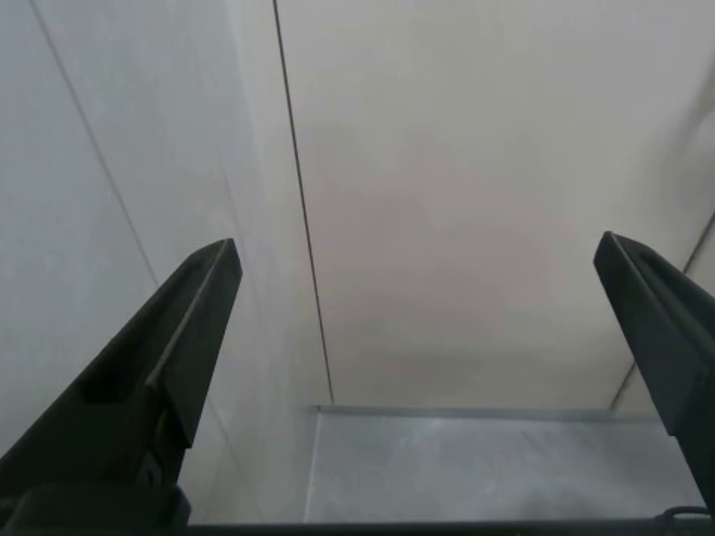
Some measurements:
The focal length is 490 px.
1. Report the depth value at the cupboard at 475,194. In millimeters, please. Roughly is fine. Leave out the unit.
424
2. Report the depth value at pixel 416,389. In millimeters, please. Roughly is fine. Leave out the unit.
655
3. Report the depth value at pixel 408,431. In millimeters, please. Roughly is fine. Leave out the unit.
789
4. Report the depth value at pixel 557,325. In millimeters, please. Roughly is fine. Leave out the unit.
555
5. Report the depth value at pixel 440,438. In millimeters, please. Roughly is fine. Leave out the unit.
774
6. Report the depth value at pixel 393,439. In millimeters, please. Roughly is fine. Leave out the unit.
778
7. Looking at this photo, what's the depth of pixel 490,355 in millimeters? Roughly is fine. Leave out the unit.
597
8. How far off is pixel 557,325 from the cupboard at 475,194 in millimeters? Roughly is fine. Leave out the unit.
227
